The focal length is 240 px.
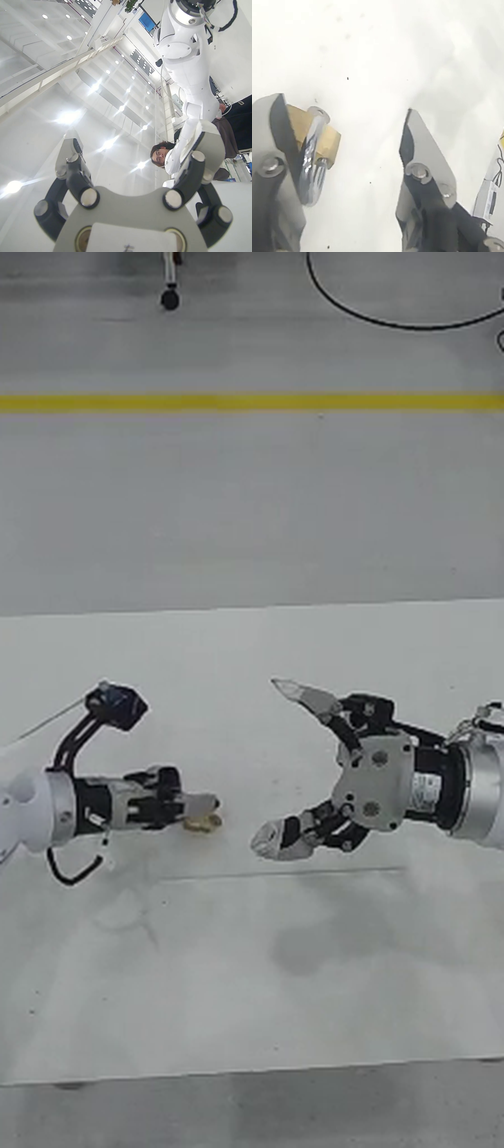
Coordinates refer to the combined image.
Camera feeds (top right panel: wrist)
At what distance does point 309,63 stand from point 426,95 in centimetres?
15.6

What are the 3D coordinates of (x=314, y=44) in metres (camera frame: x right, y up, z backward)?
(-0.052, 0.067, -0.192)

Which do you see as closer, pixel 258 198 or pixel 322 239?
pixel 258 198

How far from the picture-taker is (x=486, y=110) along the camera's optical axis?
1.339 feet

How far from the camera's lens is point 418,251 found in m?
0.07

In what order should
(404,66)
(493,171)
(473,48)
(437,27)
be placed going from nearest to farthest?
(404,66) < (437,27) < (473,48) < (493,171)

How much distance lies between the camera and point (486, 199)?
1543mm

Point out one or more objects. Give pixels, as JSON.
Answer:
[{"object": "little brass lock", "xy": [323, 144]}, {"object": "silver shackle", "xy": [310, 172]}]

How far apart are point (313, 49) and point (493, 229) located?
189.3cm

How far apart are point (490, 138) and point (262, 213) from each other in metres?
0.41

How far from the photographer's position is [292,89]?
0.586 feet

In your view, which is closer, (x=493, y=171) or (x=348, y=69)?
(x=348, y=69)

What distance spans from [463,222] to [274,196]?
6.3 cm

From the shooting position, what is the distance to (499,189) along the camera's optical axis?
5.918ft

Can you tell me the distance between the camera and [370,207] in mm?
232

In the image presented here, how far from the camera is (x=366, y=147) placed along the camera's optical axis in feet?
0.75

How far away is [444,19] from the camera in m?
0.33

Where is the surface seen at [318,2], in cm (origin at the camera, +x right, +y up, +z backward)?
(-5.0, 10.4, -19.6)
